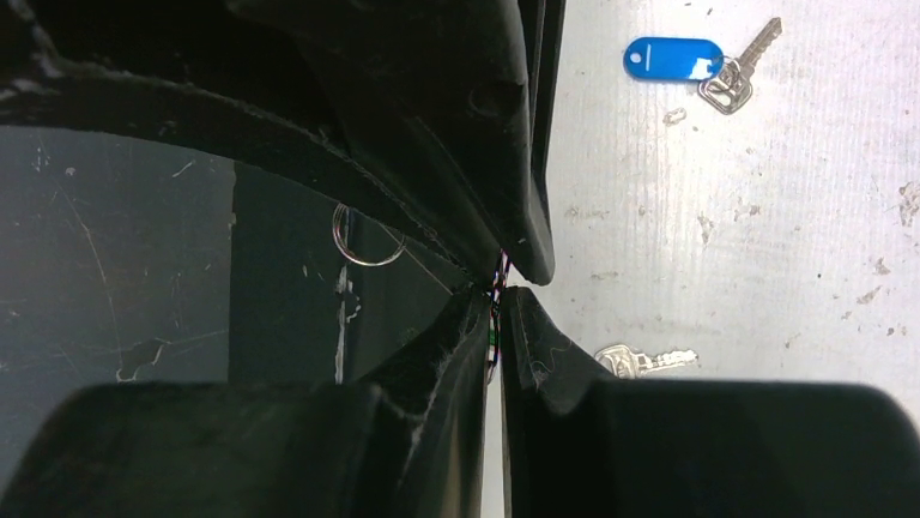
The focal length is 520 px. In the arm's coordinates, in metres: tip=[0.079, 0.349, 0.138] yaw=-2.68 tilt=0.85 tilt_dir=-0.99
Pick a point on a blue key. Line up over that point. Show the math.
Blue key: at (661, 59)
Going straight down, the gripper lands at: (531, 256)
Gap right in the picture: about 0.067 m
Gap up in the picture: about 0.103 m
Picture right, in the arm's axes = (cos(yaw), sin(yaw)) = (cos(-2.68), sin(-2.68)) = (-0.895, -0.445)
Picture up, in the arm's axes = (-sin(yaw), cos(yaw)) = (0.445, -0.895)
Move = gap right * picture right + gap up * picture up = 0.067 * (-0.895, -0.445) + 0.103 * (0.445, -0.895) = (-0.014, -0.122) m
Target = tip + move = (0.079, 0.349) + (-0.014, -0.122) = (0.065, 0.227) m
Distance to move = sqrt((-0.014)^2 + (-0.122)^2) = 0.123 m
Already lined up (within 0.02 m)? 0.123 >= 0.02, so no
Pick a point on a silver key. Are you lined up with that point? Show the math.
Silver key: at (725, 91)
Going straight down, the gripper lands at: (531, 256)
Gap right in the picture: about 0.100 m
Gap up in the picture: about 0.087 m
Picture right, in the arm's axes = (cos(yaw), sin(yaw)) = (cos(-2.68), sin(-2.68)) = (-0.895, -0.445)
Picture up, in the arm's axes = (-sin(yaw), cos(yaw)) = (0.445, -0.895)
Move = gap right * picture right + gap up * picture up = 0.100 * (-0.895, -0.445) + 0.087 * (0.445, -0.895) = (-0.051, -0.122) m
Target = tip + move = (0.079, 0.349) + (-0.051, -0.122) = (0.028, 0.227) m
Distance to move = sqrt((-0.051)^2 + (-0.122)^2) = 0.132 m
Lined up (within 0.02 m)? 0.132 >= 0.02, so no
